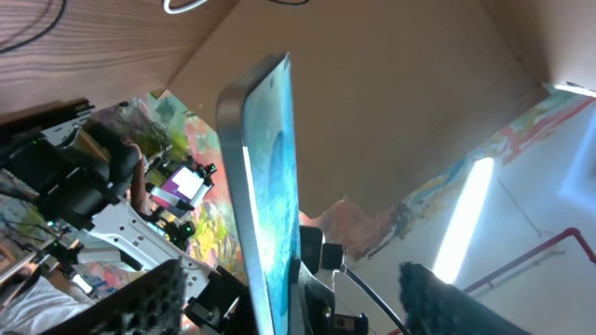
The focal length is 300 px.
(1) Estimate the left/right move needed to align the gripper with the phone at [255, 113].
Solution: Left by 1.1 centimetres
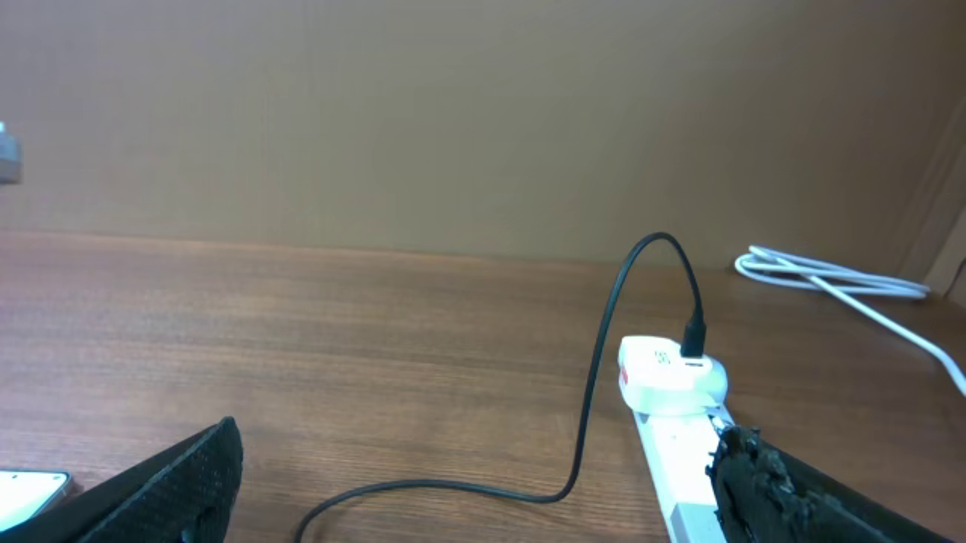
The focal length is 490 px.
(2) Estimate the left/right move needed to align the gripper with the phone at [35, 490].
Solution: Left by 26.2 centimetres
